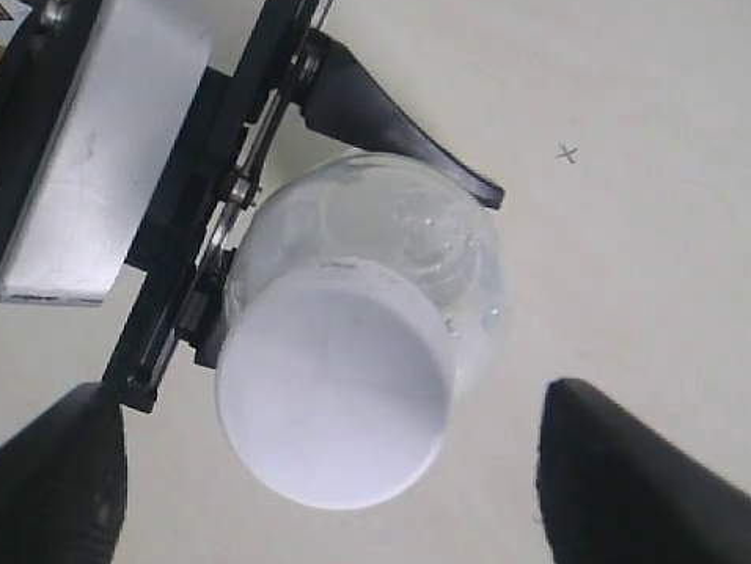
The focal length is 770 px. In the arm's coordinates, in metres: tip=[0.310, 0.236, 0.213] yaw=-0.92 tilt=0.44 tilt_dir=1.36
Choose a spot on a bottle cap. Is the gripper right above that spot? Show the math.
Bottle cap: at (332, 385)
Spot straight below the gripper: (346, 429)
Gap right in the picture ≈ -0.002 m
Gap up in the picture ≈ 0.008 m
Picture right, in the arm's axes = (cos(yaw), sin(yaw)) = (cos(-0.92), sin(-0.92)) = (0.606, -0.796)
Picture up, in the arm's axes = (-sin(yaw), cos(yaw)) = (0.796, 0.606)
Move = gap right × picture right + gap up × picture up = -0.002 × (0.606, -0.796) + 0.008 × (0.796, 0.606) = (0.005, 0.006) m
Goal = tip + move = (0.310, 0.236) + (0.005, 0.006) = (0.315, 0.242) m
Length of the move = √(0.005² + 0.006²) = 0.008 m
Lined up (within 0.02 m)? 0.008 < 0.02, so yes
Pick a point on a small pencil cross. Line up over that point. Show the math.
Small pencil cross: at (569, 156)
Spot straight below the gripper: (346, 429)
Gap right in the picture ≈ 0.039 m
Gap up in the picture ≈ 0.058 m
Picture right, in the arm's axes = (cos(yaw), sin(yaw)) = (cos(-0.92), sin(-0.92)) = (0.606, -0.796)
Picture up, in the arm's axes = (-sin(yaw), cos(yaw)) = (0.796, 0.606)
Move = gap right × picture right + gap up × picture up = 0.039 × (0.606, -0.796) + 0.058 × (0.796, 0.606) = (0.070, 0.004) m
Goal = tip + move = (0.310, 0.236) + (0.070, 0.004) = (0.380, 0.240) m
Length of the move = √(0.070² + 0.004²) = 0.070 m
Lined up to begin with (within 0.02 m)? 0.070 ≥ 0.02, so no
